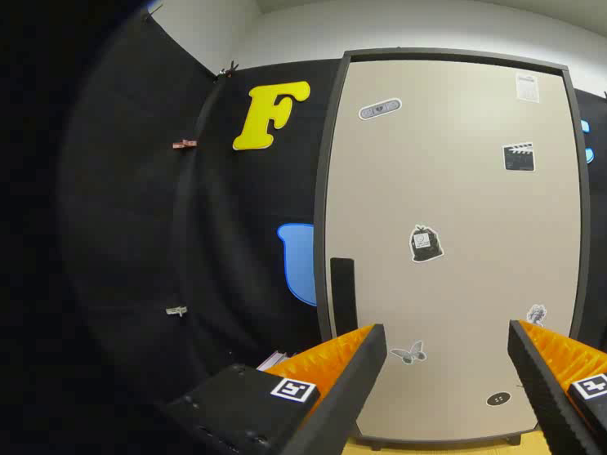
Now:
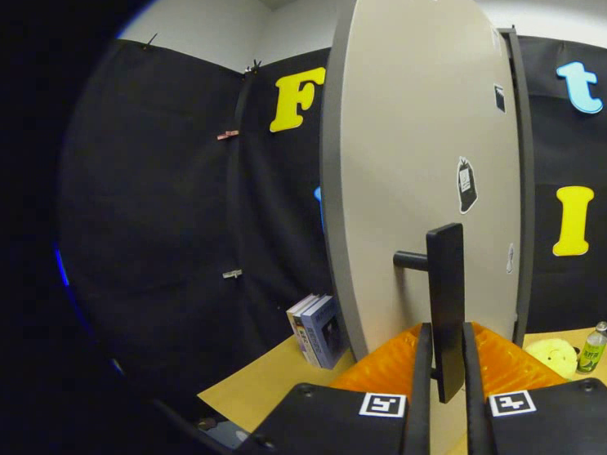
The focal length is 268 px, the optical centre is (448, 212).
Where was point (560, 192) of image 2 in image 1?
hidden
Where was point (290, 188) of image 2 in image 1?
[248, 220]
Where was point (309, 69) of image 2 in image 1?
[289, 82]
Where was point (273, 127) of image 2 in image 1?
[237, 143]
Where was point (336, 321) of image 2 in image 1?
hidden
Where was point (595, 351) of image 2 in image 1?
hidden
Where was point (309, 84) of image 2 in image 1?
[286, 99]
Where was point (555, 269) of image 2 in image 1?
hidden
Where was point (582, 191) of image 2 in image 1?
hidden
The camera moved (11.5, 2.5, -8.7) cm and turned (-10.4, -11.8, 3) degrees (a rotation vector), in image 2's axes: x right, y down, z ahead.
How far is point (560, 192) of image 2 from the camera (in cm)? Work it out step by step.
Match in image 1: hidden, so can't triangulate
Depth by eye ≈ 91.8 cm
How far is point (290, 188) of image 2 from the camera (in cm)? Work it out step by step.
Match in image 1: (248, 220)
Lens distortion: too large to triangulate
Depth by eye ≈ 88.5 cm
